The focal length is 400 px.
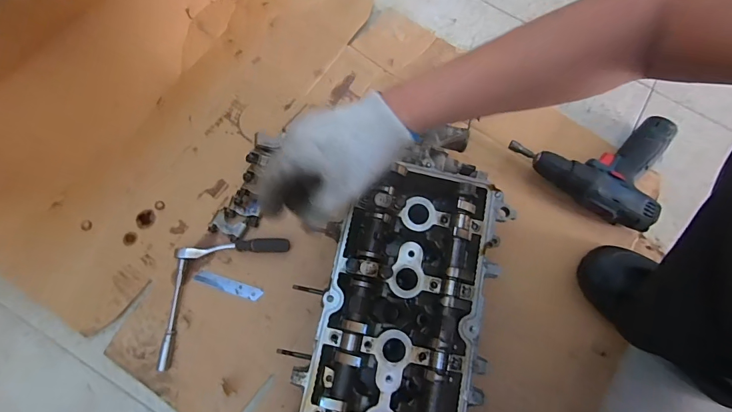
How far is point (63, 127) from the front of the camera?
1.830ft

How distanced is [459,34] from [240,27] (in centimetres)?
36.3

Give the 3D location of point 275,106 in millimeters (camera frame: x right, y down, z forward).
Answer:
(-141, -155, 622)

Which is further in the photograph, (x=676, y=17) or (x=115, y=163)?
(x=115, y=163)

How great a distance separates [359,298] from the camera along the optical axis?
16.48 inches

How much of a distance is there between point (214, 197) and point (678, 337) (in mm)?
630

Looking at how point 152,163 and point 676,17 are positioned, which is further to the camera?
point 152,163

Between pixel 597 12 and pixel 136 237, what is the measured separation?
1.964ft

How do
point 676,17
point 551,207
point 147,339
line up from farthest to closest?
point 551,207, point 147,339, point 676,17

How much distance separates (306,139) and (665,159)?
1.971ft

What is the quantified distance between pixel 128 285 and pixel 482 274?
46.6 cm

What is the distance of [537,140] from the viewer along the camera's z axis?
608 millimetres

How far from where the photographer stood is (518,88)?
347 millimetres

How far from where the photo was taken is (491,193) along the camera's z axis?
472mm

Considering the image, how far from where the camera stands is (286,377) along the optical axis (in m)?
0.521

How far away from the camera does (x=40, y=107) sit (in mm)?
535

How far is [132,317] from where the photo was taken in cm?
52.8

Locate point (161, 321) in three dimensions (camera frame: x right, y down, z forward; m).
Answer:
(-0.272, 0.153, 0.532)

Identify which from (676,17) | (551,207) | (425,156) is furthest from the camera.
(551,207)

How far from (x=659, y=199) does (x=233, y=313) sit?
0.655m

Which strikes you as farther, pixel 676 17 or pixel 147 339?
pixel 147 339

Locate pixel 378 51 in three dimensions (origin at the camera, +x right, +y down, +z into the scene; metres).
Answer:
(0.020, -0.249, 0.644)

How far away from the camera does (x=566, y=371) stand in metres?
0.536
